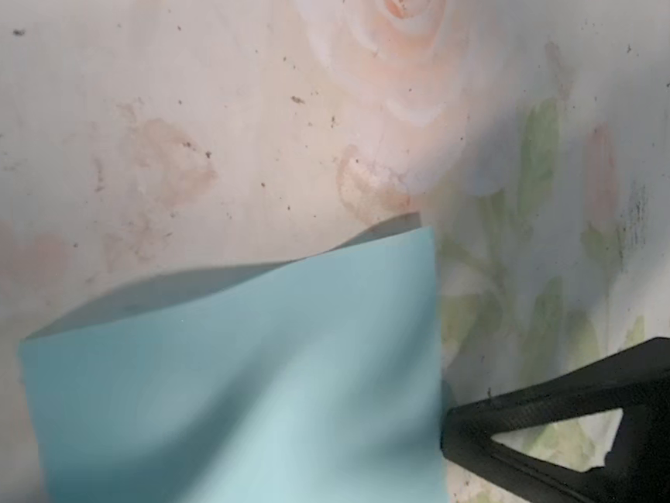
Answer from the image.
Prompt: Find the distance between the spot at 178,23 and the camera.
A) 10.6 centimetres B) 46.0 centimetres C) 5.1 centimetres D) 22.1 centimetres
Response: A

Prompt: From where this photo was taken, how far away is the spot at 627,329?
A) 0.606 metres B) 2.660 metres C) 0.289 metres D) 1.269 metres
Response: C

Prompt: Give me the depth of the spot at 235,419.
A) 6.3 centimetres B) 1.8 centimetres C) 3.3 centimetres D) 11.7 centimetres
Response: D

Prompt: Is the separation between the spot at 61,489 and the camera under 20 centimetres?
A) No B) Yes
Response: B

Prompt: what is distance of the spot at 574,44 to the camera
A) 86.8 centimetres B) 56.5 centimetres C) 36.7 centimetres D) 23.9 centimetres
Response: D

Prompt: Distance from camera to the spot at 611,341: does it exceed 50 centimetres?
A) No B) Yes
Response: A

